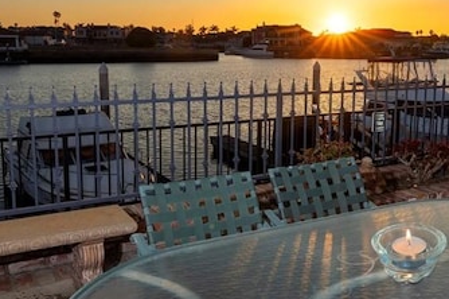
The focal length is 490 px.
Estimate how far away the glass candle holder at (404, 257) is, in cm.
208.4
